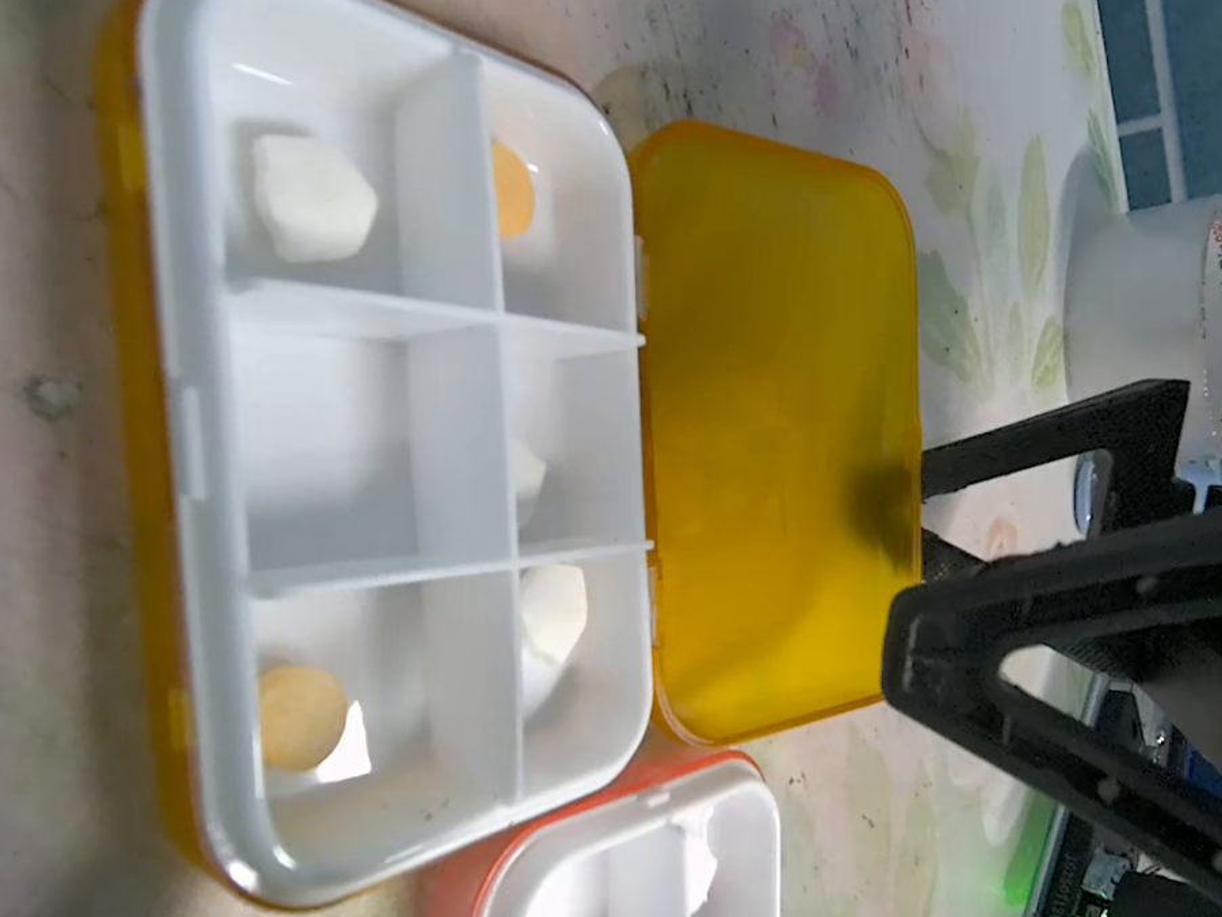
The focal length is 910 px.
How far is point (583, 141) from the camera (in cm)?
11.8
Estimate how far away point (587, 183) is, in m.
0.120
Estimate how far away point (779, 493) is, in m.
0.159
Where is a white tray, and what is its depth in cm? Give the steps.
Position in the image: (355, 378)
Edges: (170, 430), (636, 396)
Span in pixels = √((636 - 170)² + (430 - 396)²) = 467 px
Physical span ≈ 5.6 cm
Distance from the camera = focal length · physical span / span in pixels = 910 · 5.6 / 467 = 10.9 cm
